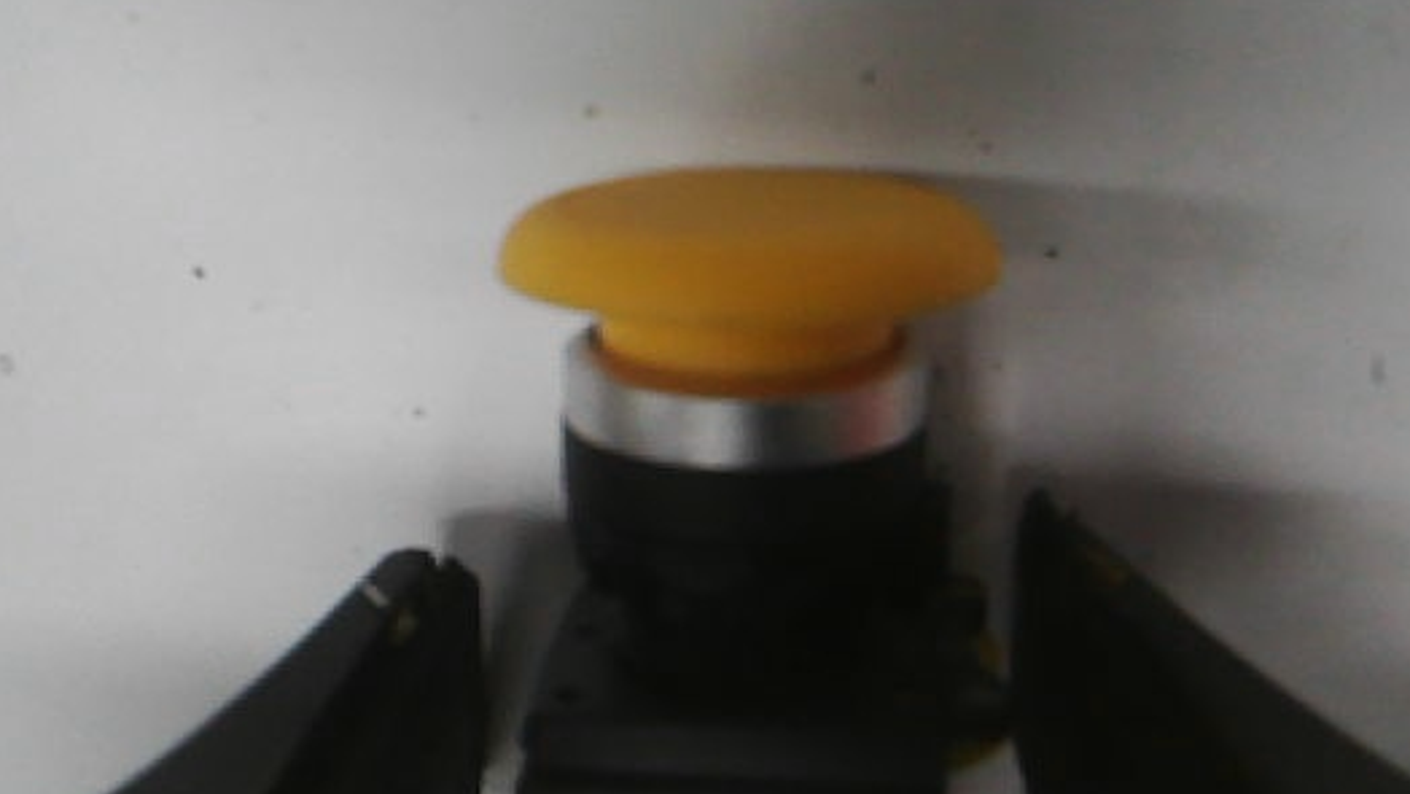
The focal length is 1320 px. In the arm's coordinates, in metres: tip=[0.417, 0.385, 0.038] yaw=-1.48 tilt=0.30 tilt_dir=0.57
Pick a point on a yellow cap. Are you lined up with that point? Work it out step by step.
Yellow cap: at (730, 278)
Where the gripper would land: (746, 639)
Offset right in the image: about 0.002 m
Offset up in the image: about 0.034 m
Image right, in the arm's axes = (cos(yaw), sin(yaw)) = (cos(-1.48), sin(-1.48)) = (0.091, -0.996)
Image up, in the arm's axes = (-sin(yaw), cos(yaw)) = (0.996, 0.091)
Move = offset right * image right + offset up * image up = 0.002 * (0.091, -0.996) + 0.034 * (0.996, 0.091) = (0.034, 0.001) m
New position = tip + move = (0.417, 0.385) + (0.034, 0.001) = (0.451, 0.386) m
Distance to move = sqrt(0.034^2 + 0.001^2) = 0.034 m
Lined up (within 0.02 m)? 0.034 >= 0.02, so no
